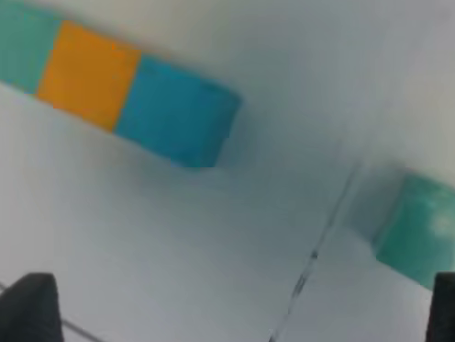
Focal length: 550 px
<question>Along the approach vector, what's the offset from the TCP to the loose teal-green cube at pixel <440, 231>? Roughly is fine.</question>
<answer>8 centimetres</answer>
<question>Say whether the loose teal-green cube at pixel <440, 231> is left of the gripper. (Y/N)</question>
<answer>N</answer>
